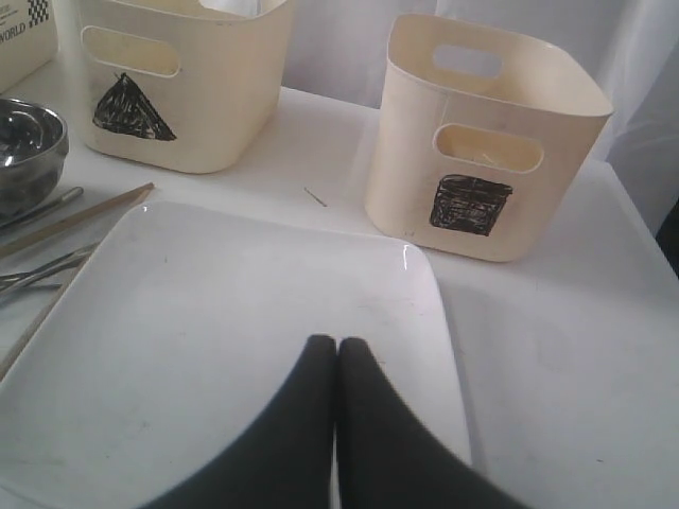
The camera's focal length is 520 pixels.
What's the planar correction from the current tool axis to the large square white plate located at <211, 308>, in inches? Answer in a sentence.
The in-plane displacement from the gripper axis to the large square white plate located at <211, 308> amounts to 3 inches to the left and 3 inches down.
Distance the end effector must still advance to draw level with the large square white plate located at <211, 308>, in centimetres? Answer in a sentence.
The forward distance from the fingertips along the tool axis to the large square white plate located at <211, 308> is 16 centimetres.
